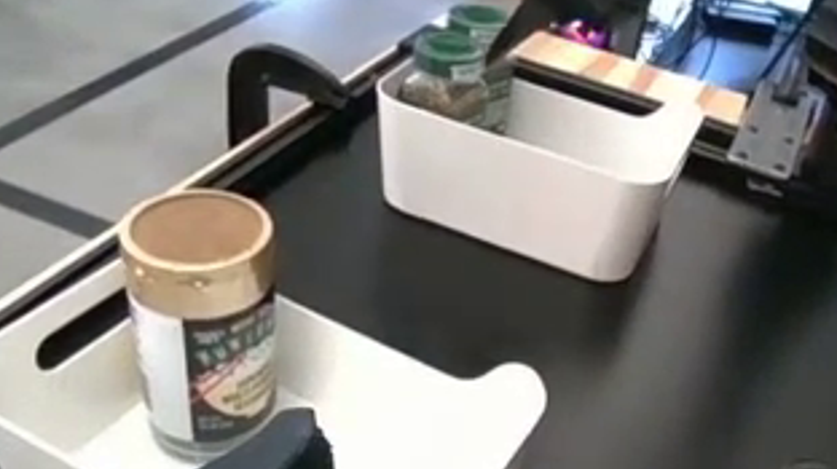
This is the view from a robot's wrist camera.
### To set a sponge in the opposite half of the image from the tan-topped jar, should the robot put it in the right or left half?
right

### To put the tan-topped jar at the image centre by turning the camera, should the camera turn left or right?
left

